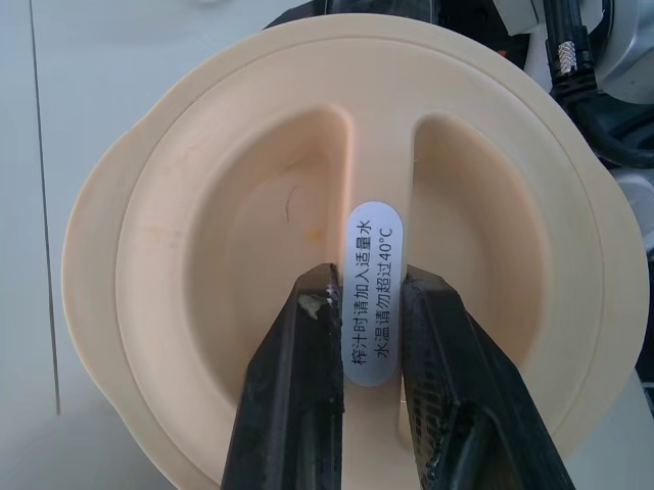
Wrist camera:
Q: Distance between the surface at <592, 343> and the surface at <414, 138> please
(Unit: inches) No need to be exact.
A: 3
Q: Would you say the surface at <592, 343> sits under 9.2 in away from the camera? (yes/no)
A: Yes.
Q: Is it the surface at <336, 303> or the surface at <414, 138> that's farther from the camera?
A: surface at <414, 138>
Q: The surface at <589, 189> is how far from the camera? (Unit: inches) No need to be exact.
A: 4
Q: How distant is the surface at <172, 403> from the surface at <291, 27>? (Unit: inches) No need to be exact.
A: 4
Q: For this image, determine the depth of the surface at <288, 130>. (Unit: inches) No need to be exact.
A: 4
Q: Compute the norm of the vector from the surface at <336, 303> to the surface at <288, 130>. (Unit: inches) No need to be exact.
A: 2
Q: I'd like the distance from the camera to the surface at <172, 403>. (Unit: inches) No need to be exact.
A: 4
